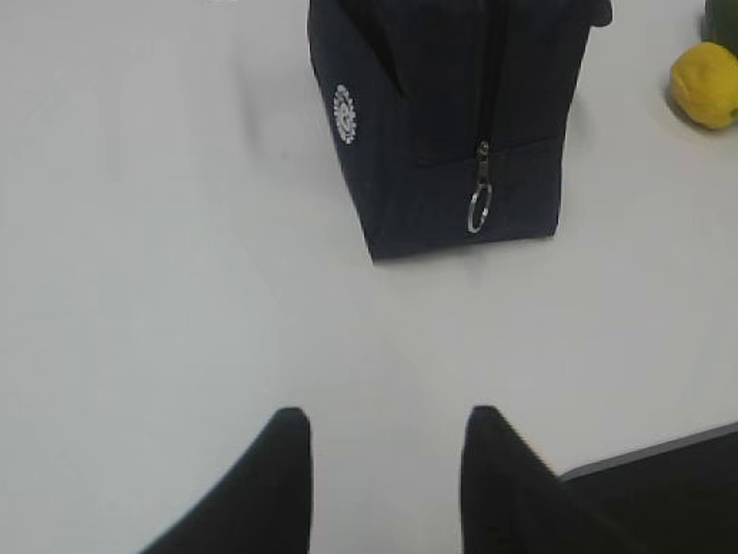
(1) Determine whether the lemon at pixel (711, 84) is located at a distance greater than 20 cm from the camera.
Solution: Yes.
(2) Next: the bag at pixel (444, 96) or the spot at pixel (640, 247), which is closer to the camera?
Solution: The bag at pixel (444, 96).
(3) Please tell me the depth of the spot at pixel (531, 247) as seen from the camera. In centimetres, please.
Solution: 42.9 cm.
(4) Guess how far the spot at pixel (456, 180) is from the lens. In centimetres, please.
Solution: 36.5 cm.
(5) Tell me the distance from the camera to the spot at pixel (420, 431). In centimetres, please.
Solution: 35.5 cm.
